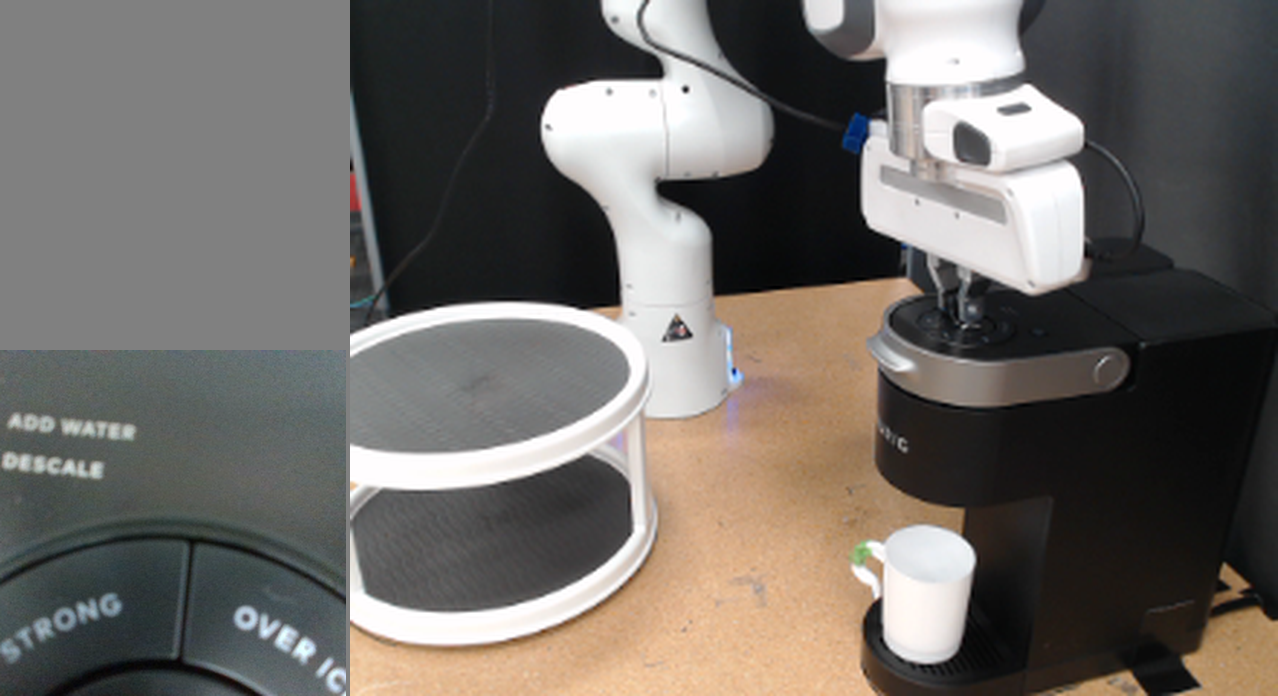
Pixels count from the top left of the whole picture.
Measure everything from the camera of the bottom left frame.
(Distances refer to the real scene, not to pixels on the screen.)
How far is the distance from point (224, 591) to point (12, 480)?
27 millimetres

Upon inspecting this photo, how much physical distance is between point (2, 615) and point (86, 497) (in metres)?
0.016

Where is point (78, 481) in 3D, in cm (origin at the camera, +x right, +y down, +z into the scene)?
(-1.1, -0.5, 5.1)

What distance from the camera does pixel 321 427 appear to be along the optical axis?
5.1cm

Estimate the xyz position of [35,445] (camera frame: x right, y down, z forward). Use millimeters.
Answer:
(-16, -9, 51)

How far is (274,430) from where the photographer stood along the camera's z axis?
0.051m

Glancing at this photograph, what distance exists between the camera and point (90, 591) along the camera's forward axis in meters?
0.048

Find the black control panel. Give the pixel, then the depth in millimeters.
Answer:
(157,523), 50 millimeters

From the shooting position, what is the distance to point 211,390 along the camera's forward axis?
0.052 metres

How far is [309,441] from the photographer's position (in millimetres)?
51

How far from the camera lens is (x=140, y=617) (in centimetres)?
4.8

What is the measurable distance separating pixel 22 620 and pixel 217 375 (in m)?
0.035

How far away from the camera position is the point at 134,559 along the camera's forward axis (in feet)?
0.159

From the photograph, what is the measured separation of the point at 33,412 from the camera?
0.169ft
